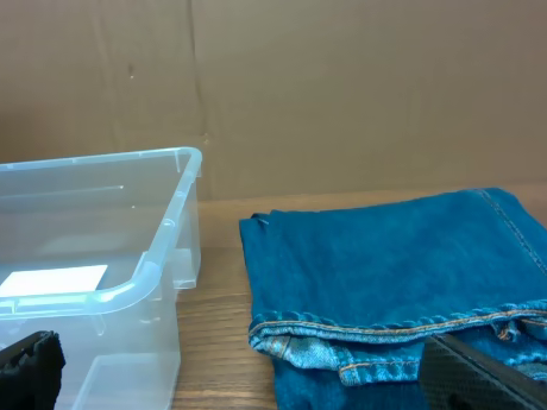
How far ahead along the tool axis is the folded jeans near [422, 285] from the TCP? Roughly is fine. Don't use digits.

One hundred seventy-nine millimetres

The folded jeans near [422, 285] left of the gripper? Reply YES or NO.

NO

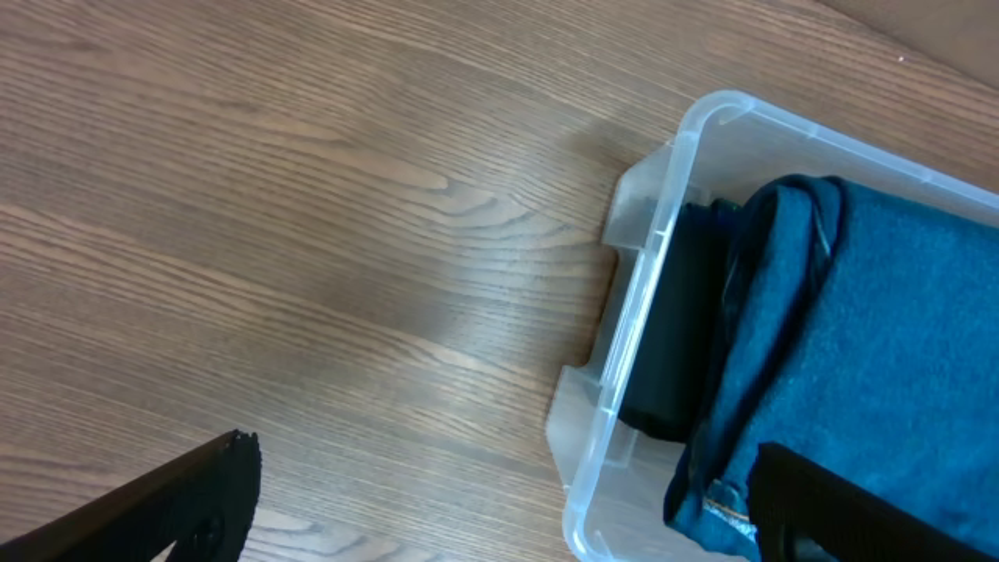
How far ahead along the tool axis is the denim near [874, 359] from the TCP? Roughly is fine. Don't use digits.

One hundred seventy millimetres

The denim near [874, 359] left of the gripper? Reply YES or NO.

NO

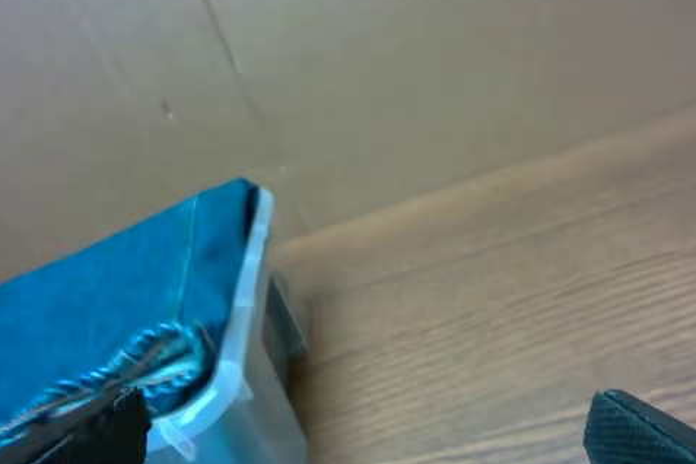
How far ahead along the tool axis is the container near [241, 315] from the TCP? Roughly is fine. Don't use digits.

One hundred sixty-three millimetres

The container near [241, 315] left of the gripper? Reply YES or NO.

YES

